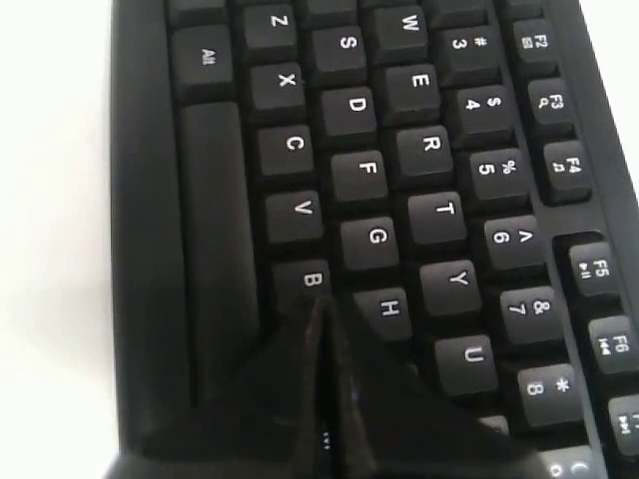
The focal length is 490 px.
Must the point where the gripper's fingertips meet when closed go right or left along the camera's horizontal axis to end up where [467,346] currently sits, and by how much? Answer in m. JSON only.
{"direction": "right", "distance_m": 0.035}

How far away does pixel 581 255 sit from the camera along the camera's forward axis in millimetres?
129

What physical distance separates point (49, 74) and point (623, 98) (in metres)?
0.18

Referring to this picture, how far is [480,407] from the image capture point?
0.12 metres

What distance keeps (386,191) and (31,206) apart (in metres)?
0.10

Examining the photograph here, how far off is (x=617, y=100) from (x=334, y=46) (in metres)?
0.10

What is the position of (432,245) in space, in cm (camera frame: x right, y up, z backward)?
(3.0, -0.7, -12.9)

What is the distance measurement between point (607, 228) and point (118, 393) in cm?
13.5

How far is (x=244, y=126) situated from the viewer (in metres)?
0.14

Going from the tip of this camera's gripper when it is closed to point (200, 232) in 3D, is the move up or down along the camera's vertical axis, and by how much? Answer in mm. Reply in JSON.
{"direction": "up", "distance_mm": 31}

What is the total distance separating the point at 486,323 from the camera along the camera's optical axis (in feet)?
0.41

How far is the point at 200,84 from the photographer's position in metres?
0.14

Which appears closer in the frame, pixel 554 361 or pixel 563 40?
pixel 554 361

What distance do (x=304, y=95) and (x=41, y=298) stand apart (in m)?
0.09

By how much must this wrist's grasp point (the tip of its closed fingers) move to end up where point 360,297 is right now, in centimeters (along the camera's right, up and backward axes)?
(0.9, 1.4, -0.4)

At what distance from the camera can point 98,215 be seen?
14.1 centimetres

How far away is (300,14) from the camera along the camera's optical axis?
144 mm

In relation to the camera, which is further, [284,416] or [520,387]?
[520,387]

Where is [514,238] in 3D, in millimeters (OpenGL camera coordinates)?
(51, -5, -129)

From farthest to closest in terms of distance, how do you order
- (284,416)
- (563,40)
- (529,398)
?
(563,40)
(529,398)
(284,416)

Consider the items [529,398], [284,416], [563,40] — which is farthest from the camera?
[563,40]

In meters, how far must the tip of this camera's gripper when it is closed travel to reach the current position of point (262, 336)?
0.02

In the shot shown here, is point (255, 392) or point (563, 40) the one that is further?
point (563, 40)

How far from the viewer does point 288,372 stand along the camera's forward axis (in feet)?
0.26

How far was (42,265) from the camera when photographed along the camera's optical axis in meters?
0.14

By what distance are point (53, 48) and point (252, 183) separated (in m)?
0.08

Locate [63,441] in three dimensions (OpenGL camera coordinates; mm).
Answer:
(-66, -57, -128)
